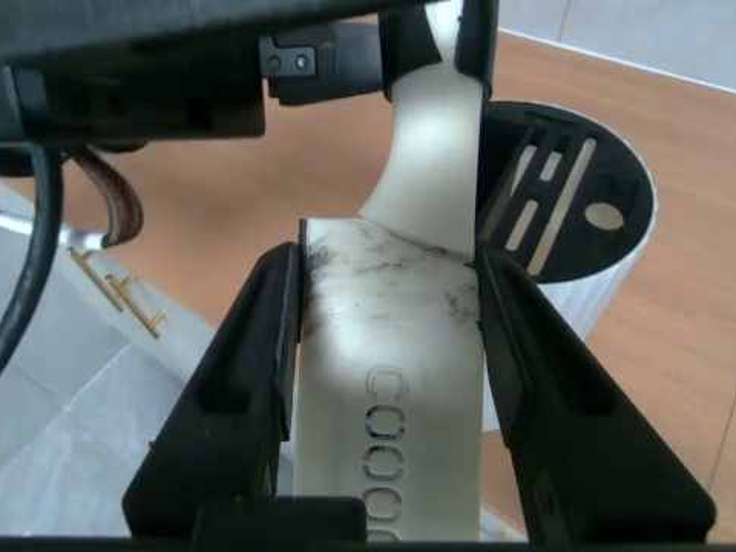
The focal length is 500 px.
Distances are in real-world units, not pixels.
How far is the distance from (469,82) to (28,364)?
1.239 m

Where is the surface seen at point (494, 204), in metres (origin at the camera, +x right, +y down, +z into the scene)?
(0.072, -0.040, 0.285)

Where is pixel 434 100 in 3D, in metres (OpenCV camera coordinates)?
(0.018, -0.047, 0.134)

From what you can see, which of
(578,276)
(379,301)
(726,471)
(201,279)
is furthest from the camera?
(201,279)

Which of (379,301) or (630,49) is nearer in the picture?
(379,301)

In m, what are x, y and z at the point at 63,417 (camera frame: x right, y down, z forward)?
(-0.790, 0.369, 1.250)

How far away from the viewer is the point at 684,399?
407 millimetres

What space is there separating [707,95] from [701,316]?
0.309m

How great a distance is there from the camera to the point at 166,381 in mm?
1314

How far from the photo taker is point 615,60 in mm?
635

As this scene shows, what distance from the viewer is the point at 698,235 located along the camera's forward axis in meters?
0.510

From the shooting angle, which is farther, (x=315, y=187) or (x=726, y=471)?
(x=315, y=187)

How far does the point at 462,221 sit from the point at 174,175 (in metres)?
0.585

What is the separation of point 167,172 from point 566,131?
1.680 ft

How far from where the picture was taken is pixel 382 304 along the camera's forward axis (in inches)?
4.97

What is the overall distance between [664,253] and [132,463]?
3.957 feet

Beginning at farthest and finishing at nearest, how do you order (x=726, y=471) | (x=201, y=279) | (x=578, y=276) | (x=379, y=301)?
1. (x=201, y=279)
2. (x=726, y=471)
3. (x=578, y=276)
4. (x=379, y=301)

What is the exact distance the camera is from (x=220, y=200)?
0.597m

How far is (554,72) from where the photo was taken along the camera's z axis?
2.212 feet

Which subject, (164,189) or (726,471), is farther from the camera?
(164,189)

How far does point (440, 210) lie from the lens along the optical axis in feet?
0.429

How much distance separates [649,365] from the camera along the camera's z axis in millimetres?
427

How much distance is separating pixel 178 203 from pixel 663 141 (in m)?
0.591
